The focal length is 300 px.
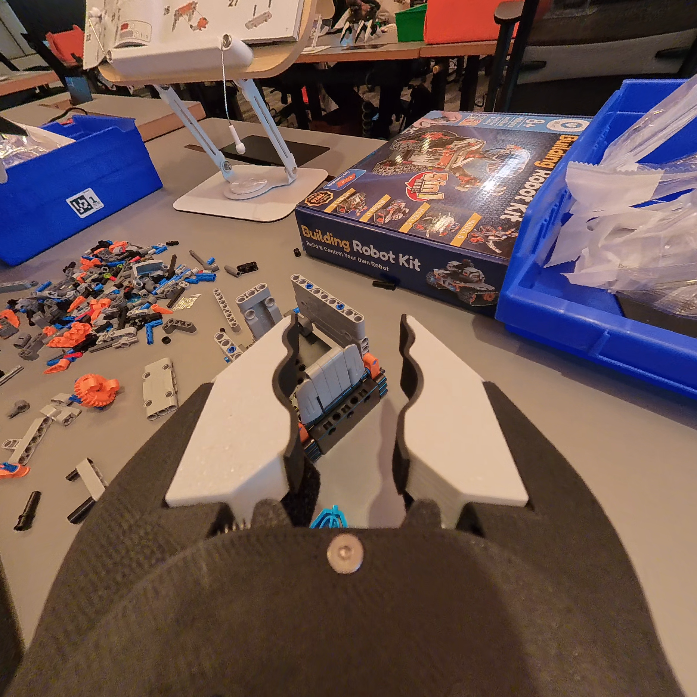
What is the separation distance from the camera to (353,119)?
7.173 ft

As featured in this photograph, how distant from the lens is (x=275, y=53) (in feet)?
0.986

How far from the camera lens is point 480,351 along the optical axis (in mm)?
243

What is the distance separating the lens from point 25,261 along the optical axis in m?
0.442

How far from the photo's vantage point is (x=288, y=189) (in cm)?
47.3

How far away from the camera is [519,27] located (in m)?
0.839

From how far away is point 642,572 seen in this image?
0.149 meters

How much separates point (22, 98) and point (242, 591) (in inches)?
89.83

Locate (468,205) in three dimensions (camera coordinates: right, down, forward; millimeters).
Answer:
(109, -129, 269)

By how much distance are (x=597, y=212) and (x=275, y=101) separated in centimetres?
467.5

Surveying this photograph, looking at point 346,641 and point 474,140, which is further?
point 474,140

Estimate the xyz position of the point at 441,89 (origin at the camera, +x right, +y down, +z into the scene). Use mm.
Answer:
(521, -1456, 1672)

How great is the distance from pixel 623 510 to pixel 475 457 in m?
0.168

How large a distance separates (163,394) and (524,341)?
0.298 metres

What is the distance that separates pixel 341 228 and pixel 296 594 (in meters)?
0.288

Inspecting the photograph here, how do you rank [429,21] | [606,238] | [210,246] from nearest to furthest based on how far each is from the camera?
1. [606,238]
2. [210,246]
3. [429,21]

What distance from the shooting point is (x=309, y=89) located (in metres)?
2.179

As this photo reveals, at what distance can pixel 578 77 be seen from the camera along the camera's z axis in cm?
88.9

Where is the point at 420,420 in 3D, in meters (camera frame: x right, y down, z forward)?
(0.019, 0.019, 0.079)

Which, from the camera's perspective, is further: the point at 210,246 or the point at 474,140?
the point at 210,246

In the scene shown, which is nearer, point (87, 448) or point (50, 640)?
point (50, 640)

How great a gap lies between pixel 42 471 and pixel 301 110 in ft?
9.787

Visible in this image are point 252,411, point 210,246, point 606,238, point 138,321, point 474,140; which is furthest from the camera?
point 210,246
